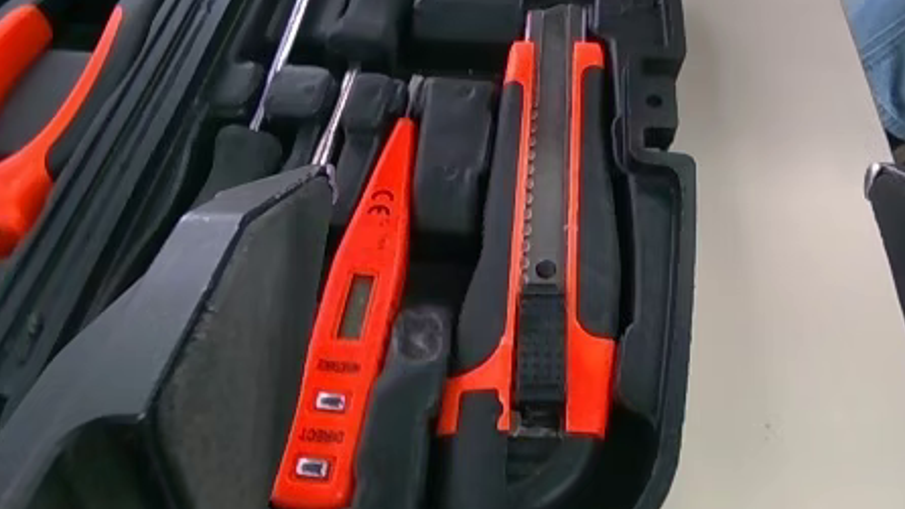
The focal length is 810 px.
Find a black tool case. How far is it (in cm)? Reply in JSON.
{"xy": [136, 337], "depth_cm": 6.3}
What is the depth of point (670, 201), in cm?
20.3
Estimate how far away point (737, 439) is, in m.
0.188
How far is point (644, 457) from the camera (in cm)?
16.4
